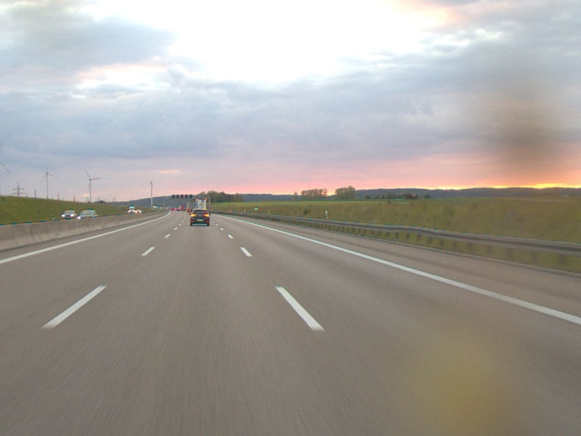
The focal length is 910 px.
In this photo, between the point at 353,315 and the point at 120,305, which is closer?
the point at 353,315

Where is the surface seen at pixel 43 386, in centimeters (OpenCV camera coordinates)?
(-215, 140, 781)

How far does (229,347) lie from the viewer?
33.7 feet

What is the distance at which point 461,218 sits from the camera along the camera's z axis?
1702 inches

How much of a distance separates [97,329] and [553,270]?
49.2 feet

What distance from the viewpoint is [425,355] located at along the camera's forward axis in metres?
9.92

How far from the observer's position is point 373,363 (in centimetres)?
930

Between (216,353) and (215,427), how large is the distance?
3482 mm

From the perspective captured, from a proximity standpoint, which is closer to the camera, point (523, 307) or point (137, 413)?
point (137, 413)

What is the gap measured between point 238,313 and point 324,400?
20.8ft

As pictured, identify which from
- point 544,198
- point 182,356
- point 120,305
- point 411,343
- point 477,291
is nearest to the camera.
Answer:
point 182,356

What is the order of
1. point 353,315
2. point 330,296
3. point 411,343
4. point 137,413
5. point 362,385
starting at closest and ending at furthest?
point 137,413 < point 362,385 < point 411,343 < point 353,315 < point 330,296

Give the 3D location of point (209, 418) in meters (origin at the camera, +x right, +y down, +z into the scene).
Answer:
(-0.60, 1.42, 6.72)

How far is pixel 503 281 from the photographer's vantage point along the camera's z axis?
20.1 meters

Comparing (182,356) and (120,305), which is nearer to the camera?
(182,356)

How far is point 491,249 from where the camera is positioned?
29.7 meters

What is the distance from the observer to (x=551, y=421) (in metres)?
6.93

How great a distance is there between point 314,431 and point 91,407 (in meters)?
1.84

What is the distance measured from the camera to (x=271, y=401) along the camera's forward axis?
7373 millimetres

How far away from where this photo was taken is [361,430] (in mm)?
6476

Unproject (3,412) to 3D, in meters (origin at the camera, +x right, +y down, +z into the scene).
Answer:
(-2.20, 1.42, 6.85)

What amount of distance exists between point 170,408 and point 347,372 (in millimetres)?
2310

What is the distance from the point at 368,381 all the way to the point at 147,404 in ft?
7.07
